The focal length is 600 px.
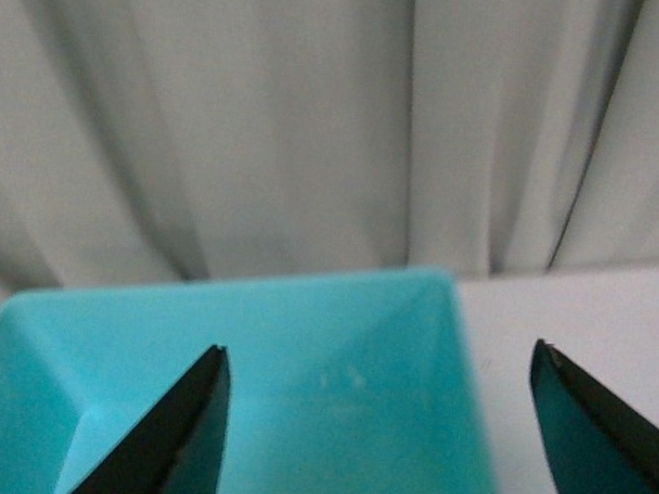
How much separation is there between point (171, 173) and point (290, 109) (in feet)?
0.300

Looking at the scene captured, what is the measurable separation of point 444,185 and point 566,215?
0.092m

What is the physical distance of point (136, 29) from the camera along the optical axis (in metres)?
0.271

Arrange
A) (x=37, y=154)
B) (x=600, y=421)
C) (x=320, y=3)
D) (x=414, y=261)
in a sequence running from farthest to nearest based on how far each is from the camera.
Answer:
(x=414, y=261), (x=37, y=154), (x=320, y=3), (x=600, y=421)

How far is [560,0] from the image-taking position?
26.4 cm

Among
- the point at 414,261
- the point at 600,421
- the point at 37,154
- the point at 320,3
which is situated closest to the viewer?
the point at 600,421

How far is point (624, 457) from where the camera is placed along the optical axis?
0.247ft

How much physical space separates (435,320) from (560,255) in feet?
0.481

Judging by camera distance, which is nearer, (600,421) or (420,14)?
(600,421)

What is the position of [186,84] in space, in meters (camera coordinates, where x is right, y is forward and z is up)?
(-0.071, 0.288, 0.080)

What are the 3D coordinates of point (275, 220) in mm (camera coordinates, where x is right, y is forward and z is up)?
(-33, 367, 16)

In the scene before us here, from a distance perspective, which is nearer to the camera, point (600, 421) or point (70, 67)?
point (600, 421)

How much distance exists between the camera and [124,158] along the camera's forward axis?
0.338 m

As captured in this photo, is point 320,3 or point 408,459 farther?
point 408,459

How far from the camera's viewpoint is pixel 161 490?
6.8cm

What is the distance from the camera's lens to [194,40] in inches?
10.60

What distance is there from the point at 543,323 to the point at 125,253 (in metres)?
0.278

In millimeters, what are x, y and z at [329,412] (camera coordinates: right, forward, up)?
(0, 366, -101)

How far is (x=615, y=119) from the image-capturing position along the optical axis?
1.075 feet

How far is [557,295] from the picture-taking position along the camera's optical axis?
1.346 feet

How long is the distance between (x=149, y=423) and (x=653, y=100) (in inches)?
12.65

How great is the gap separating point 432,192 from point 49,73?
218mm

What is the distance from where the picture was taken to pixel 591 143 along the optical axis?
340 mm
